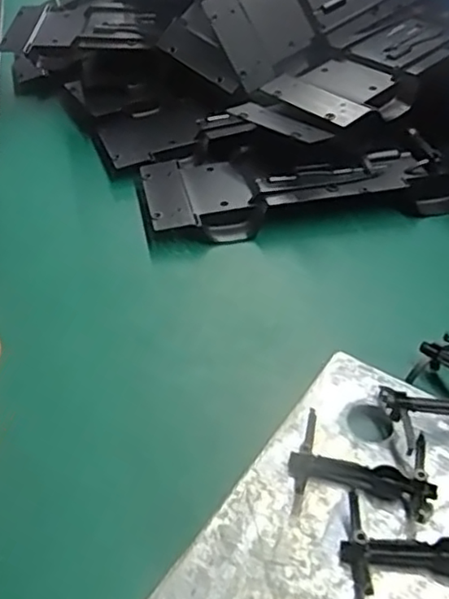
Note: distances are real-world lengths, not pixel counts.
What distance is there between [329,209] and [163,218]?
99 millimetres

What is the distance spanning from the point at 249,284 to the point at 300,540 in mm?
146

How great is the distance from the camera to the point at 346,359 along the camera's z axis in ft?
1.012

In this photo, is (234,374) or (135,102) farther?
(135,102)

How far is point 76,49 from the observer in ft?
1.544

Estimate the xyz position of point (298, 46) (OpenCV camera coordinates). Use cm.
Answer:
(5.4, -18.0, 44.8)

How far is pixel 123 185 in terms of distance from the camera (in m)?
0.422

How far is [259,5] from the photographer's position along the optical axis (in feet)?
1.439

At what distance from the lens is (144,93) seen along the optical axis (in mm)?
482

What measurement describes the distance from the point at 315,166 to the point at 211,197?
2.67 inches

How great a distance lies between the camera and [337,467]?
26.6 centimetres

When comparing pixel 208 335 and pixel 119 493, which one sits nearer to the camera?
pixel 119 493

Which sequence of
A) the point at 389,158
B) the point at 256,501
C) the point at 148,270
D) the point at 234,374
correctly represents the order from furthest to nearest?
1. the point at 389,158
2. the point at 148,270
3. the point at 234,374
4. the point at 256,501

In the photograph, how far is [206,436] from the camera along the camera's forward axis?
0.935 feet

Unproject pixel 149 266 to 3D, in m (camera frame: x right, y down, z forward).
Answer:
(-0.043, -0.019, 0.368)

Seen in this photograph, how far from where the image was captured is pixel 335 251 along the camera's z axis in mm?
381

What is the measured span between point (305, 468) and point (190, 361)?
0.077 m

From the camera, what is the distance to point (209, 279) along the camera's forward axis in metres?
0.360

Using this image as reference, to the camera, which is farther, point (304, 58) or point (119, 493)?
point (304, 58)

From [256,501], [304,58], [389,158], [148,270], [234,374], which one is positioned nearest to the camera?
[256,501]

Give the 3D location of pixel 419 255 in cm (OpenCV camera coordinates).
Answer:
(10.8, -2.6, 38.0)

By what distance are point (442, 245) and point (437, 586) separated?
20.1 centimetres

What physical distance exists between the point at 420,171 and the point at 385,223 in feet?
0.128
